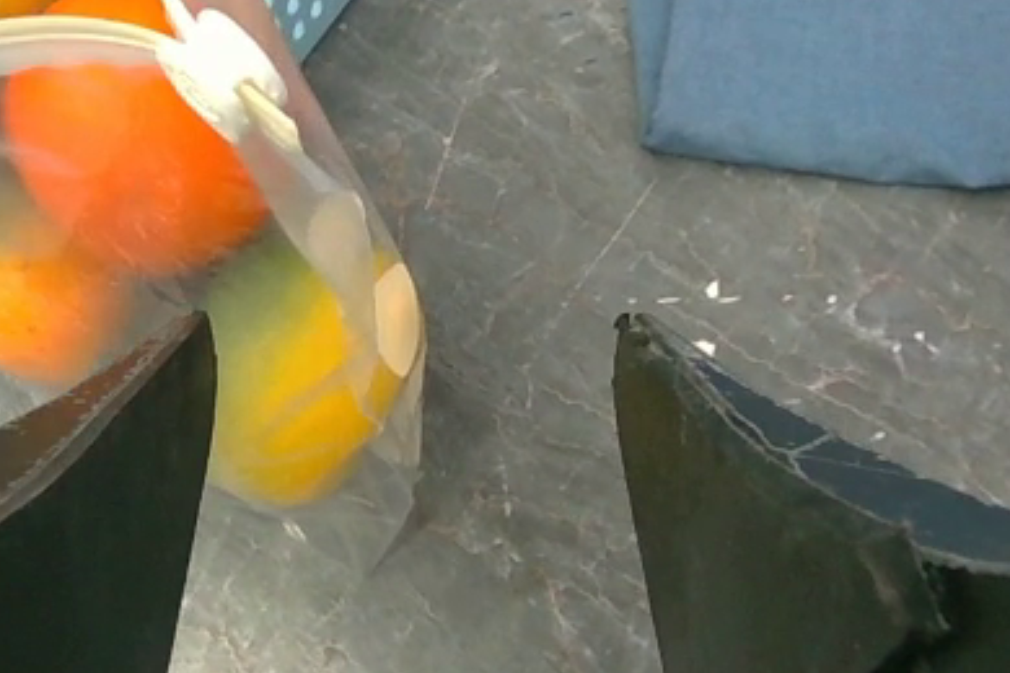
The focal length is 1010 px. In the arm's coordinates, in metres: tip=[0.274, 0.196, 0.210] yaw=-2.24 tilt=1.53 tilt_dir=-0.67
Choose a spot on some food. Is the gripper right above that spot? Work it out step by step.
Food: pixel (288, 436)
Where the gripper would land: (478, 654)
Gap right in the picture ≈ -0.040 m
Gap up in the picture ≈ 0.027 m
Picture right, in the arm's axes = (cos(yaw), sin(yaw)) = (cos(-2.24), sin(-2.24)) = (-0.620, -0.784)
Picture up, in the arm's axes = (-sin(yaw), cos(yaw)) = (0.784, -0.620)
Move = gap right × picture right + gap up × picture up = -0.040 × (-0.620, -0.784) + 0.027 × (0.784, -0.620) = (0.046, 0.015) m
Goal = tip + move = (0.274, 0.196) + (0.046, 0.015) = (0.320, 0.211) m
Length of the move = √(0.046² + 0.015²) = 0.048 m
Lined up (within 0.02 m)? 0.048 ≥ 0.02, so no
